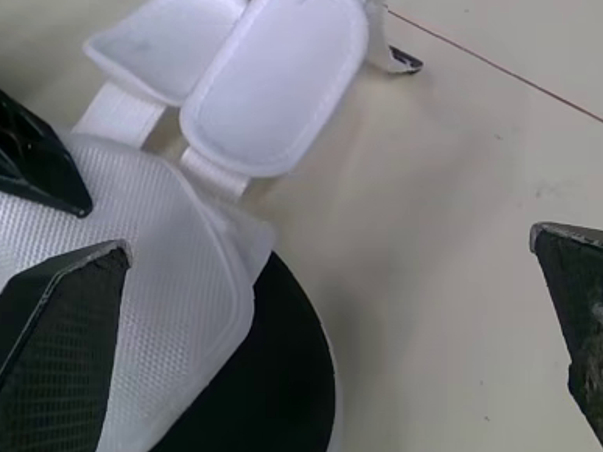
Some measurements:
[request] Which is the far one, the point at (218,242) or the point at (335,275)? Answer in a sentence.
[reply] The point at (335,275) is further away.
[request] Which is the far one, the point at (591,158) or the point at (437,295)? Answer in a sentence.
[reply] The point at (591,158) is further away.
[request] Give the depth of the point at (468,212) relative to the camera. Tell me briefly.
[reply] About 26 cm.
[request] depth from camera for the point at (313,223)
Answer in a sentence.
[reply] That's 25 cm.
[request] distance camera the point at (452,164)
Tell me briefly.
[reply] Roughly 27 cm.
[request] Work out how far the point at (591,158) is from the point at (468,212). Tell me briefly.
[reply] About 7 cm apart.
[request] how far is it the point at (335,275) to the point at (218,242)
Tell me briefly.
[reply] About 7 cm.
